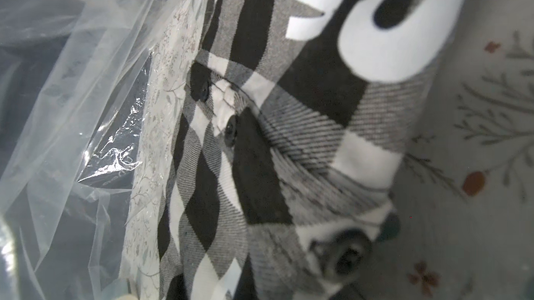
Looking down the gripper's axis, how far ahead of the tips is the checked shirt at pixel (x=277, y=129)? 0.7 in
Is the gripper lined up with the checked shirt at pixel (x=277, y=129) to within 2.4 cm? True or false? false
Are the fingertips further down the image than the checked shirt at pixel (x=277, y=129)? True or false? true
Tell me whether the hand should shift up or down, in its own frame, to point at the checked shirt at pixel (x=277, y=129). up
